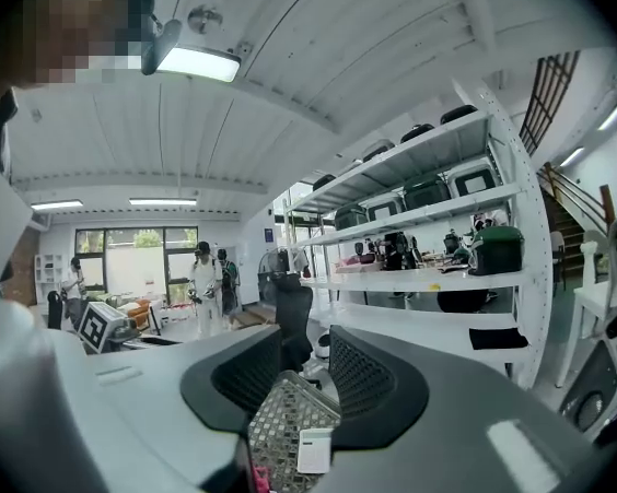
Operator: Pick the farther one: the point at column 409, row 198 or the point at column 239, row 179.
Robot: The point at column 239, row 179, by depth.
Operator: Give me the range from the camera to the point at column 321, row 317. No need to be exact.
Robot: About 1.6 m.
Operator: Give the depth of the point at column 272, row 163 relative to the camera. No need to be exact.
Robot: The camera is 2.5 m from the point at column 272, row 163.
